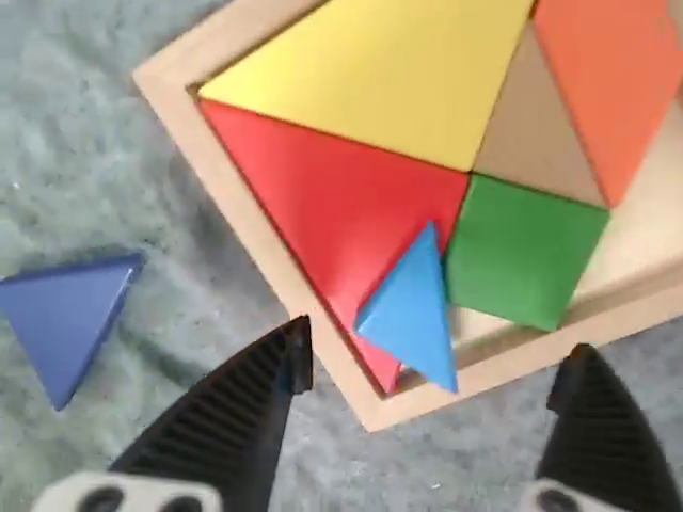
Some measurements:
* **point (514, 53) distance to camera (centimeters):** 11
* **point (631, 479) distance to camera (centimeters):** 8
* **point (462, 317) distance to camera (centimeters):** 14
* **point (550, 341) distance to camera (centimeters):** 13
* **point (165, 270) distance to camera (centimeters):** 15
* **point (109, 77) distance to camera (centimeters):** 13
